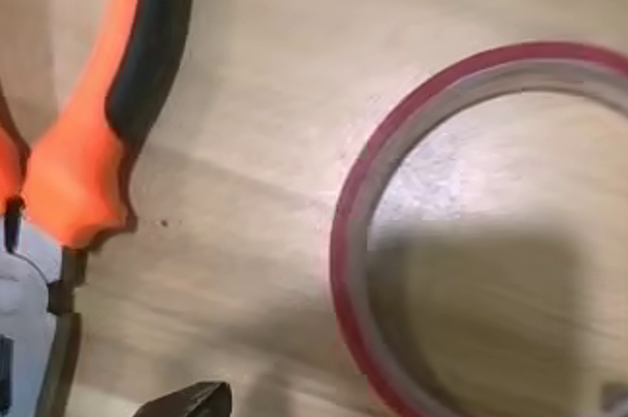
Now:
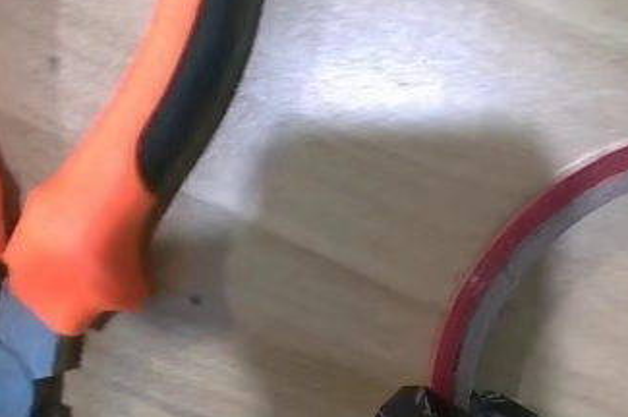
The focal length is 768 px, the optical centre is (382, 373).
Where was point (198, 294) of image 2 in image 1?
[165, 218]
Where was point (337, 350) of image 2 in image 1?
[271, 249]
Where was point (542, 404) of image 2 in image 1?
[433, 276]
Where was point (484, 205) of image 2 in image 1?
[368, 127]
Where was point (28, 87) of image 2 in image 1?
[32, 79]
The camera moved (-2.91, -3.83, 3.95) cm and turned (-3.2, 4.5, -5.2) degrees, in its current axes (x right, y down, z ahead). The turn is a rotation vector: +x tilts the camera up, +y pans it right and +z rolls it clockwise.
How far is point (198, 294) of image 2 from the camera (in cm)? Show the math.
Match in image 1: (165, 218)
Lens distortion: small
Corrected for the turn = (165, 218) rotated by (3.2, -4.5, 5.2) degrees = (112, 146)
Parallax in y = 146 - 294 = -148 px
Pixels from centre = 146 - 373 = -227 px
Depth = (focal length · move down - pixels from centre · move ahead) / parallax = (768 · (-3.83) - (-227) · 3.95) / (-148) = (-2941.44 - (-896.65)) / (-148) = -2044.79 / (-148) = 13.8 cm
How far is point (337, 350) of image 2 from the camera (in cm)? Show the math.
Match in image 1: (271, 249)
Lens distortion: small
Corrected for the turn = (271, 249) rotated by (3.2, -4.5, 5.2) degrees = (221, 190)
Parallax in y = 190 - 350 = -160 px
Pixels from centre = 190 - 373 = -183 px
Depth = (focal length · move down - pixels from centre · move ahead) / parallax = (768 · (-3.83) - (-183) · 3.95) / (-160) = (-2941.44 - (-722.85)) / (-160) = -2218.59 / (-160) = 13.9 cm
